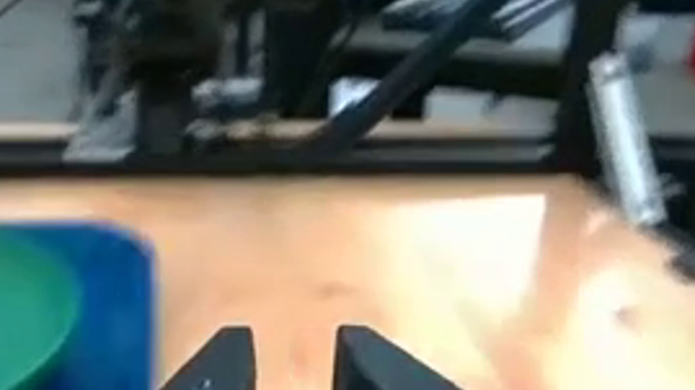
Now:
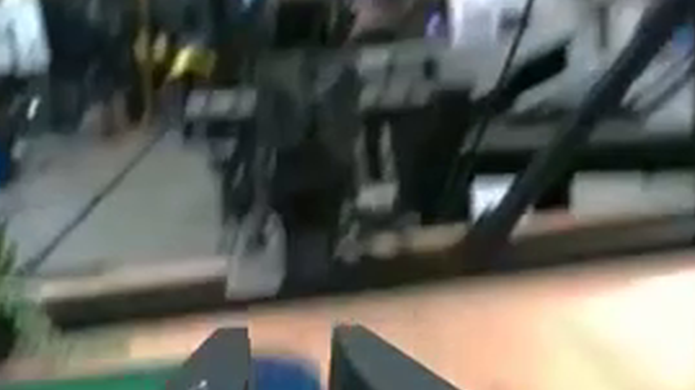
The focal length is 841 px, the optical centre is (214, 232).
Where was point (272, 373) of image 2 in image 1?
[107, 244]
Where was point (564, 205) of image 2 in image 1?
[418, 116]
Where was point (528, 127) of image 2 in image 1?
[399, 32]
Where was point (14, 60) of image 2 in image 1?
out of view
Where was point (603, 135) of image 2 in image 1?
[471, 49]
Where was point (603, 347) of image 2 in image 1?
[441, 258]
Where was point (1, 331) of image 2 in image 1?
out of view
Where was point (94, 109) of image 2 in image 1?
out of view
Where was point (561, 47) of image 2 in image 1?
out of view
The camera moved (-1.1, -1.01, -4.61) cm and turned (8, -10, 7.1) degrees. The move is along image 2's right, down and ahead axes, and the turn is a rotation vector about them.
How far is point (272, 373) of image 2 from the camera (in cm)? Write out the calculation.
Same point in image 1: (107, 244)
Lens distortion: small
With the camera's turn undone = (107, 244) rotated by (-8, 10, -7.1) degrees = (263, 366)
Disparity in x = 263 - 272 = -9 px, too small to triangulate
Depth ~ 59.2 cm
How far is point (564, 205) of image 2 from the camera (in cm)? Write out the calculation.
Same point in image 1: (418, 116)
Lens distortion: small
With the camera's turn undone = (418, 116) rotated by (-8, 10, -7.1) degrees = (569, 196)
Disparity in y = 196 - 205 = -9 px, too small to triangulate
Depth ~ 85.5 cm
